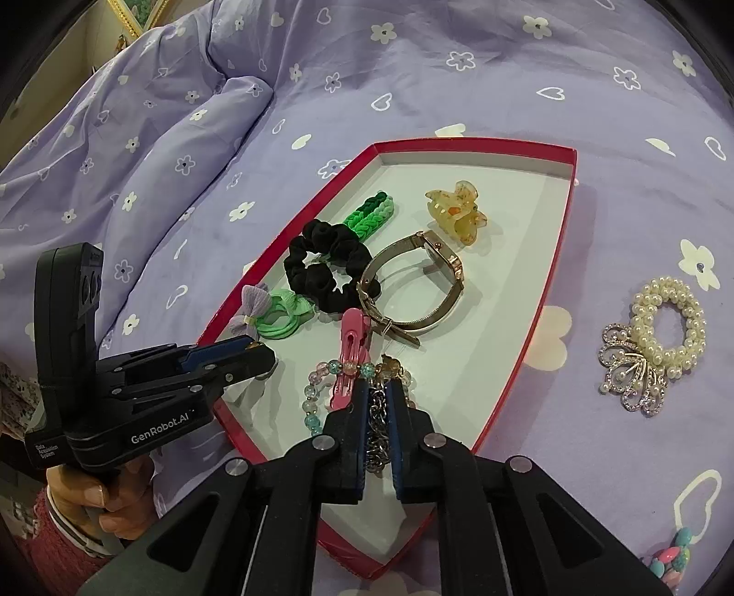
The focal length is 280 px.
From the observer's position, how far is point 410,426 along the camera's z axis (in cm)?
8.7

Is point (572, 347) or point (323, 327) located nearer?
point (572, 347)

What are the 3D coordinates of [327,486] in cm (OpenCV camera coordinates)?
(-1.2, 4.5, 6.4)

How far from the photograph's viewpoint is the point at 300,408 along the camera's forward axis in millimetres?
158

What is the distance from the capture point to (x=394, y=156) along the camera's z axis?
268 mm

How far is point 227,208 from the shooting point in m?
0.37

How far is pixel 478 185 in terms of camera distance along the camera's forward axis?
204mm

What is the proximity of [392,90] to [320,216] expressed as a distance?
0.26 metres

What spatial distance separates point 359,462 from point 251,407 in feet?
0.42

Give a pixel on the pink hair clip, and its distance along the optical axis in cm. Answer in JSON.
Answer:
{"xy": [351, 358], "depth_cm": 15.1}

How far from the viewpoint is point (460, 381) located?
0.13 m

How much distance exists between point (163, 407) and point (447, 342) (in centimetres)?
14.3

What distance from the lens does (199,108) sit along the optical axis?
0.43m

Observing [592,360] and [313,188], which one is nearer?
[592,360]

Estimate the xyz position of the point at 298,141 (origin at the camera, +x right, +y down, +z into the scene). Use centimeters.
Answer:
(-12.1, -28.2, 38.6)

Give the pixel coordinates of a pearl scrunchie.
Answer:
[665, 321]

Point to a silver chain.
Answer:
[377,431]

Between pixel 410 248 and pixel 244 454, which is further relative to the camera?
pixel 410 248

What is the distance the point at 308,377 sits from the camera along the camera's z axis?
16.9cm

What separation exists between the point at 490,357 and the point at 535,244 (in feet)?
0.27
